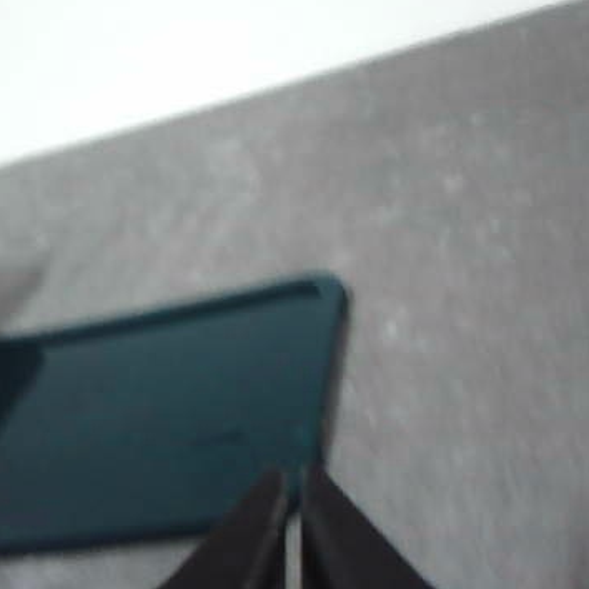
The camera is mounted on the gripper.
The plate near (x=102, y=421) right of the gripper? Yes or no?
no
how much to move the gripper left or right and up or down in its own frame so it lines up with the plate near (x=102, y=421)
left: 93 mm, down: 113 mm
